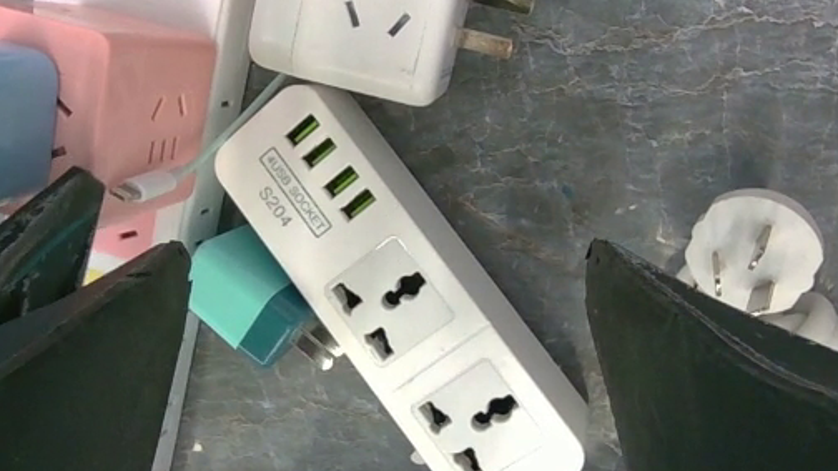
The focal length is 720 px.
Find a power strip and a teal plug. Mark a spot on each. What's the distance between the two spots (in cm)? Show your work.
Power strip: at (476, 393), depth: about 23.5 cm
Teal plug: at (246, 302), depth: about 24.5 cm
Difference across the image: about 8.2 cm
Depth difference = 24.5 - 23.5 = 1.0 cm
Total distance = sqrt(difference across the image^2 + depth difference^2) = sqrt(8.2^2 + 1.0^2) = 8.3 cm
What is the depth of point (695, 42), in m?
0.236
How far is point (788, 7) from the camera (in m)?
0.227
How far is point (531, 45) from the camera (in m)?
0.249
